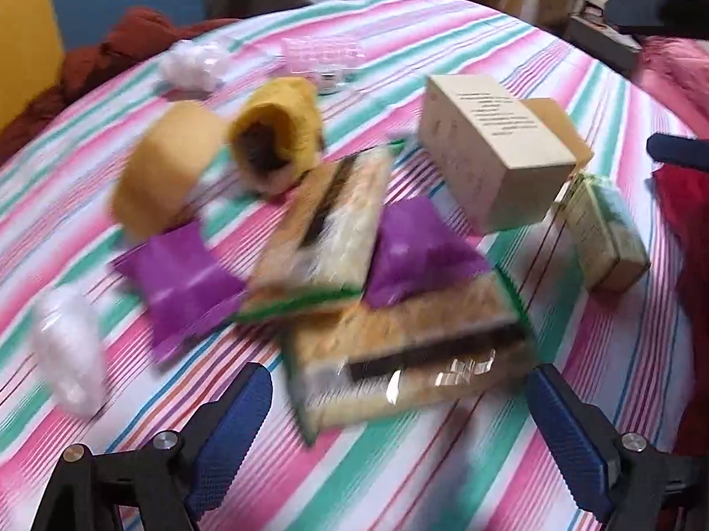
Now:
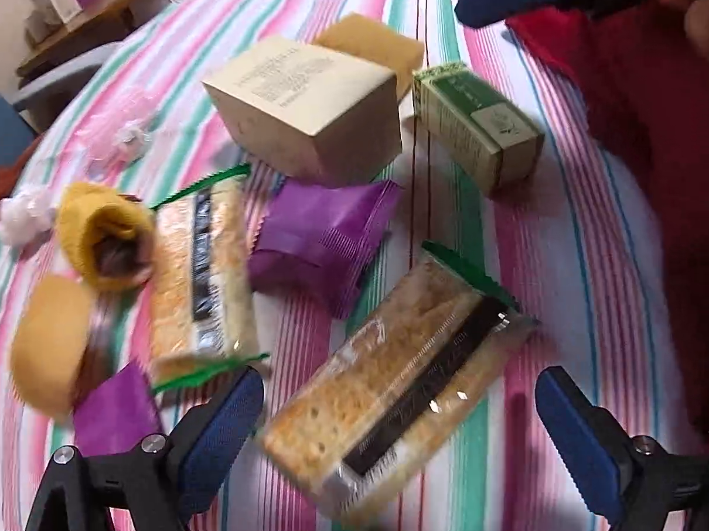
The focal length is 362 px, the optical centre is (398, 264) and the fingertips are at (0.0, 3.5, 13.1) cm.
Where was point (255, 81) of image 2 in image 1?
[474, 103]
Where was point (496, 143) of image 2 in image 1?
[617, 252]
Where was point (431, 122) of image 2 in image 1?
[572, 214]
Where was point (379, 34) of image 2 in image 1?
[565, 126]
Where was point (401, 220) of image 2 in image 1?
[521, 269]
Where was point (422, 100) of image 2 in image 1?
[575, 194]
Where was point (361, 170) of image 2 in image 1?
[513, 216]
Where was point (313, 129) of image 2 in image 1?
[510, 164]
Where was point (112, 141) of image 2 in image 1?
[312, 66]
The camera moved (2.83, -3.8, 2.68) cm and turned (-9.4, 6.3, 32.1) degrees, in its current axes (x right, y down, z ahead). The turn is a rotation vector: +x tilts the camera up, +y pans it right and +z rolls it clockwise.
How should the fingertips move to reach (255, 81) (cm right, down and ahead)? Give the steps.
In image 1: (474, 103)
Lens distortion: too large to triangulate
Estimated depth ≈ 14.7 cm
Right of the camera ≈ -6.9 cm
Down from the camera ≈ -8.8 cm
Offset = (right, down, depth) - fingertips = (-6.9, -8.8, 14.7) - (0.0, 3.5, 13.1) = (-6.9, -12.3, 1.6) cm
Would closing now pinch that exact spot? no
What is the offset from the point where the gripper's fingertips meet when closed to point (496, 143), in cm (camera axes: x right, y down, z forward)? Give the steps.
In image 1: (617, 252)
Lens distortion: too large to triangulate
Estimated depth ≈ 14.3 cm
Right of the camera ≈ 4.1 cm
Down from the camera ≈ -5.1 cm
Offset = (right, down, depth) - fingertips = (4.1, -5.1, 14.3) - (0.0, 3.5, 13.1) = (4.1, -8.6, 1.2) cm
Would closing now pinch that exact spot? no
